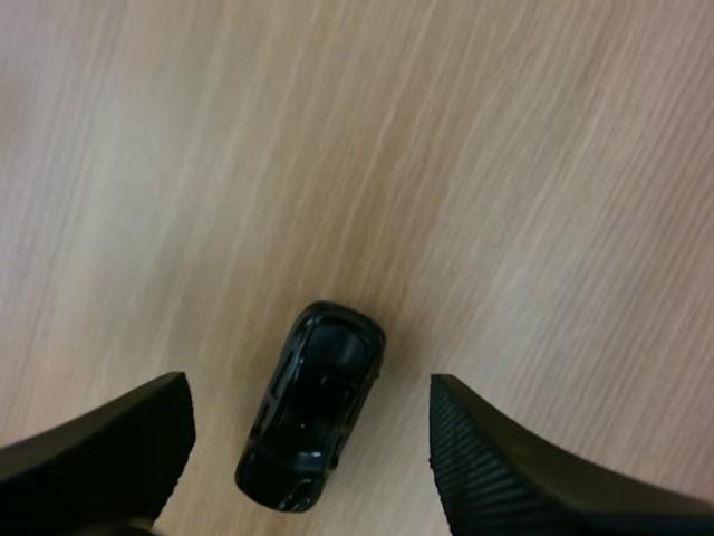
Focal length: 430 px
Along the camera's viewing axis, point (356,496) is 0.150 m out.
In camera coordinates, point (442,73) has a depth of 0.127 m.
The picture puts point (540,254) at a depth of 0.136 m.
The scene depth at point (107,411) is 0.085 m.
